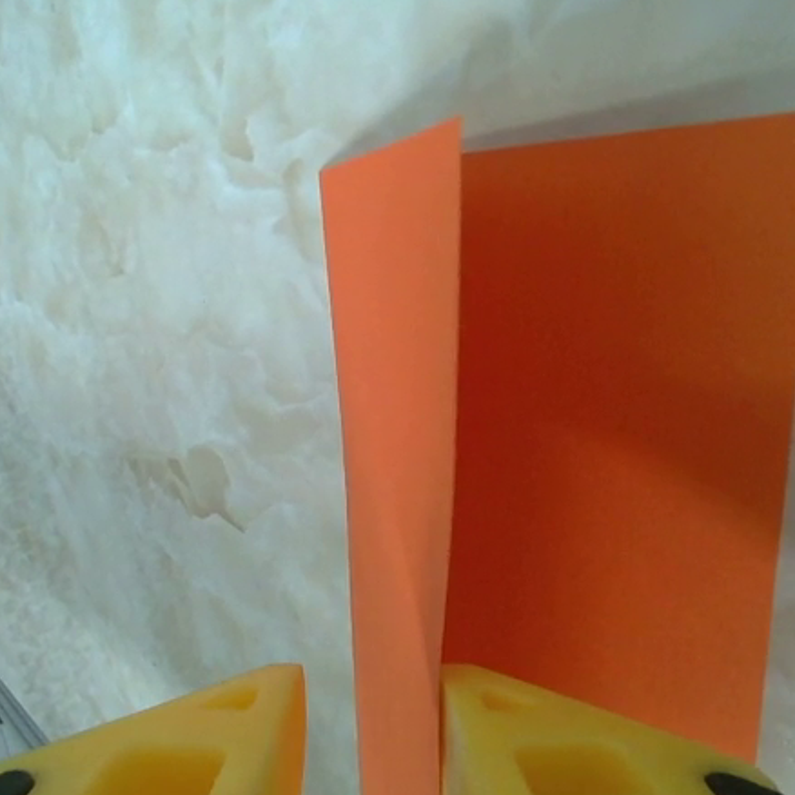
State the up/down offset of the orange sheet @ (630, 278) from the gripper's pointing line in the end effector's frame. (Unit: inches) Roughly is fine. Up by 2 inches
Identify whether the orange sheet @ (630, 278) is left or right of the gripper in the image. Right
